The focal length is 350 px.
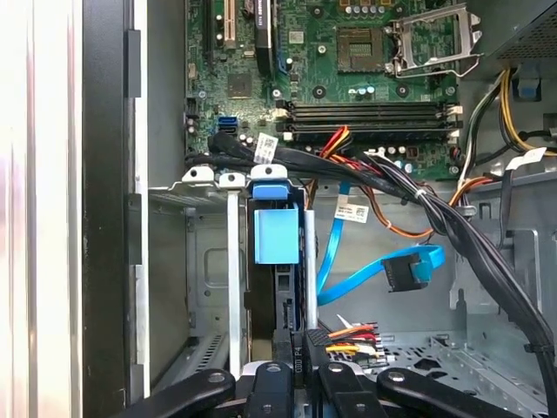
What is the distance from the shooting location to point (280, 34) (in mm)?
314

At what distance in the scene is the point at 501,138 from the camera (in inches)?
12.50

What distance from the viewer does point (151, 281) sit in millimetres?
222

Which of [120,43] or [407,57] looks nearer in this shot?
[120,43]

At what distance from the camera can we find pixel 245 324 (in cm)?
17.0

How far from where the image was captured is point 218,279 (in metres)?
0.319

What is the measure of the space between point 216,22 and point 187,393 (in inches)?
12.18

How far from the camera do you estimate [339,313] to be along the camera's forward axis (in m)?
0.321

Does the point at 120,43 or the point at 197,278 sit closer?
the point at 120,43

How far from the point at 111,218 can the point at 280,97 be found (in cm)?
20.9

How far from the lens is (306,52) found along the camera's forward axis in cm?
31.4

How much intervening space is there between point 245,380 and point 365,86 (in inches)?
10.87

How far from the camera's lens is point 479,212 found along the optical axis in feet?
0.892

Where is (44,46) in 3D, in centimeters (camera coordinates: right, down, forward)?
(-22.7, -16.3, 33.4)

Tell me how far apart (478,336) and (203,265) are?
248mm

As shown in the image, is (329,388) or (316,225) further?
(316,225)

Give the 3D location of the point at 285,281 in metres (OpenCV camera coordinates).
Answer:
(0.004, 0.034, 0.171)
